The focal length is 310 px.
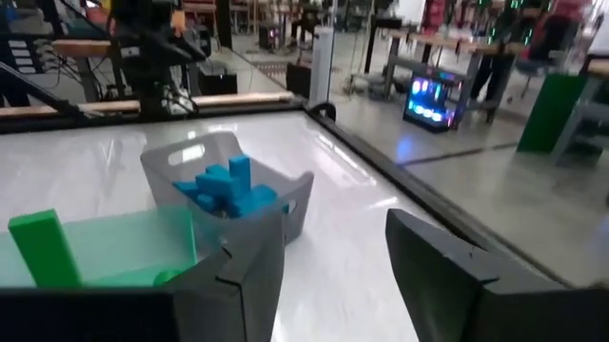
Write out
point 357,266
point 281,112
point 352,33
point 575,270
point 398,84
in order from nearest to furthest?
point 357,266 → point 281,112 → point 575,270 → point 398,84 → point 352,33

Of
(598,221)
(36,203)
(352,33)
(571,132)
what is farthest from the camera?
(352,33)

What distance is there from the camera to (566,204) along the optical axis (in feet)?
6.93

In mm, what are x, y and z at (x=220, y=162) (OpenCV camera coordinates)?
(-128, -14, 471)

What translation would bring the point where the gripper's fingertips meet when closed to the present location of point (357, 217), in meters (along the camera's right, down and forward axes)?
(0.068, 0.048, 0.344)

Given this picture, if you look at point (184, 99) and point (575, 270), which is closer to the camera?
point (184, 99)

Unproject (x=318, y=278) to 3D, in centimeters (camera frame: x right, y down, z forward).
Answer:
(1.6, 12.2, 34.9)

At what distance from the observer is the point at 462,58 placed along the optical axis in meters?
3.28

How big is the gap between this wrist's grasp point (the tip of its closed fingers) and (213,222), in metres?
0.22

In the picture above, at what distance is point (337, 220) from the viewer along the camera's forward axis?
44.3 cm

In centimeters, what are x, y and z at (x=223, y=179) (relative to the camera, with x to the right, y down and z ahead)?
(-10.4, 0.9, 39.8)

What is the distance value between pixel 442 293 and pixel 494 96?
12.864 ft

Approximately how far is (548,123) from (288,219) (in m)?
3.06

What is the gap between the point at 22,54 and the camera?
6.081 feet

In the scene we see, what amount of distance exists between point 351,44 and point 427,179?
302.9 centimetres

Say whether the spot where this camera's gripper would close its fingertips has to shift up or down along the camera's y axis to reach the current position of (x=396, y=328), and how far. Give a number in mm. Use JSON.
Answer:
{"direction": "down", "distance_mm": 136}

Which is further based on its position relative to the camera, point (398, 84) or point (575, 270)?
point (398, 84)

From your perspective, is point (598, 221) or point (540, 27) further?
point (540, 27)

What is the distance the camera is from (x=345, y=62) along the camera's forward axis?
14.988 feet

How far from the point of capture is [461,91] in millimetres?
3039

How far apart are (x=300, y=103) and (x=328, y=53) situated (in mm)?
2028

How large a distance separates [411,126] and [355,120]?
0.59 m

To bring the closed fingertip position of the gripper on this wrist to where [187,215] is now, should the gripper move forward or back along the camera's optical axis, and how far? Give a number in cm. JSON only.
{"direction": "forward", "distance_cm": 20.9}

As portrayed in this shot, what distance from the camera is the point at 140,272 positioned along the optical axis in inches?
13.02

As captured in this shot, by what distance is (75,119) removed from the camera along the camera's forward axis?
64.5cm

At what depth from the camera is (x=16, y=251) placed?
0.926ft

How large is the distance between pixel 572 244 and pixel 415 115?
191.2cm
